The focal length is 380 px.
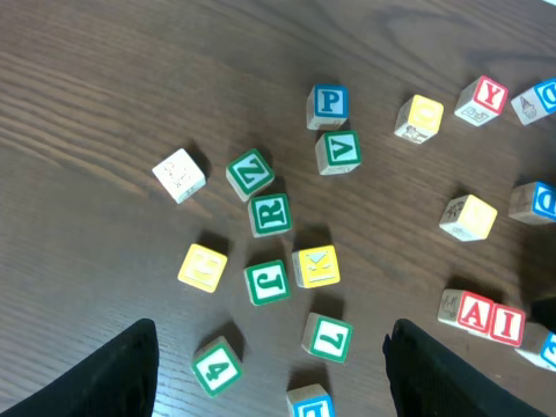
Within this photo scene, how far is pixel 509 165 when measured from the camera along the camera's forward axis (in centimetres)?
37.7

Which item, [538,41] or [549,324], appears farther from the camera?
[538,41]

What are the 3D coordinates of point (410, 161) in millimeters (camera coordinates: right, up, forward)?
(127, 45, 362)

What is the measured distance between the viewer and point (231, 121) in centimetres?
34.2

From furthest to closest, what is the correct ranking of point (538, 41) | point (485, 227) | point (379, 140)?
1. point (538, 41)
2. point (379, 140)
3. point (485, 227)

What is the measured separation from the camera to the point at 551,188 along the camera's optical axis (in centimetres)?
34.5

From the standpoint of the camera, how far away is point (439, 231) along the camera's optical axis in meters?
0.354

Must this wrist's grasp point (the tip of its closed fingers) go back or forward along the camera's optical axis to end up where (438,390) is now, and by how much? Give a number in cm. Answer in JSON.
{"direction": "back", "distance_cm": 2.7}

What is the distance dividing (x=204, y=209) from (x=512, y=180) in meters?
0.302

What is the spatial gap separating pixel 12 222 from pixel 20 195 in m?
0.024

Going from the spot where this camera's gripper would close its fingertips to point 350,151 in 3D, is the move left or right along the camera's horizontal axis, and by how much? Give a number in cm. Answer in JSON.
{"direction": "right", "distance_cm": 6.4}

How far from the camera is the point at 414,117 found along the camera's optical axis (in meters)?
0.337

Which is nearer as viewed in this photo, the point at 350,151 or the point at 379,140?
the point at 350,151

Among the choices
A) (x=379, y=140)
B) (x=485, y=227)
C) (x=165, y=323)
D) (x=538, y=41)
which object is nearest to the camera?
(x=165, y=323)

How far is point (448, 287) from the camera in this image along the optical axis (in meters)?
0.347

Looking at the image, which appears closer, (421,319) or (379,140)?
(421,319)

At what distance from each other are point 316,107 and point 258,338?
0.203 m

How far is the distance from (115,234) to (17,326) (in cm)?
10.1

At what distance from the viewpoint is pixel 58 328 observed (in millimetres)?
292

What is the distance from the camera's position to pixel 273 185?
1.109 feet

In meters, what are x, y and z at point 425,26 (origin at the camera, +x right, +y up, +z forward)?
(0.153, 0.189, 0.390)

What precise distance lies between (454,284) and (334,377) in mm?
139

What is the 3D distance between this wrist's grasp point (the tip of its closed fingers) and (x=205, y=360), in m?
0.205

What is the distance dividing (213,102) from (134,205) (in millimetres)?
116

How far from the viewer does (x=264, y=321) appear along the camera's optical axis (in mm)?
317

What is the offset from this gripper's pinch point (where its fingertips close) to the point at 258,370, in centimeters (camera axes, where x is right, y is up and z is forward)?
(-1.3, -10.0, 21.5)

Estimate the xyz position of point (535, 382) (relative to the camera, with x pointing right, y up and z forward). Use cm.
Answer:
(23.5, -15.9, 34.4)
